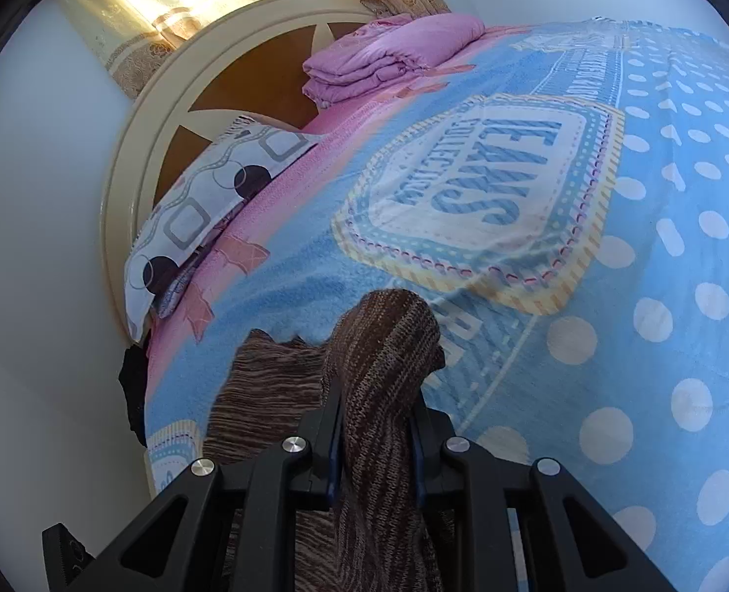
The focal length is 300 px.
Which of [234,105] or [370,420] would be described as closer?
[370,420]

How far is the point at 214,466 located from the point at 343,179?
41.3cm

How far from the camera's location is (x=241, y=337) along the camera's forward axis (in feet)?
1.02

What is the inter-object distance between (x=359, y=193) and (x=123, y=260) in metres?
0.82

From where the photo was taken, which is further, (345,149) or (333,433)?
(345,149)

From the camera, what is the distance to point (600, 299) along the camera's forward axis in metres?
0.14

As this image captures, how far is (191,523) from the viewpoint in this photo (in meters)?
0.04

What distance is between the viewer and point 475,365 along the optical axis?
16.3 centimetres

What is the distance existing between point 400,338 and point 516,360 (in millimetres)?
96

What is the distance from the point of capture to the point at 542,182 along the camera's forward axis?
0.21m

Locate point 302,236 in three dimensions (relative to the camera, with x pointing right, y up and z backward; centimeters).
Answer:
(-7.8, 7.5, -36.8)

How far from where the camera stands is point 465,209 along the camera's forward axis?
0.810 feet

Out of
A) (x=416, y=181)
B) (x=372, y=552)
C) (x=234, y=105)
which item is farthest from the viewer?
(x=234, y=105)

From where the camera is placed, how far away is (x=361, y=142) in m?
0.47

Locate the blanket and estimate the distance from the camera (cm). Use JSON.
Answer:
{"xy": [467, 176], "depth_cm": 27.2}

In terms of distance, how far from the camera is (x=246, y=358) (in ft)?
0.75

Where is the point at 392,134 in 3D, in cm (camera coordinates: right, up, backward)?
(4.2, 25.6, -42.8)

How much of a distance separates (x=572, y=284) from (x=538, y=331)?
1.58 inches
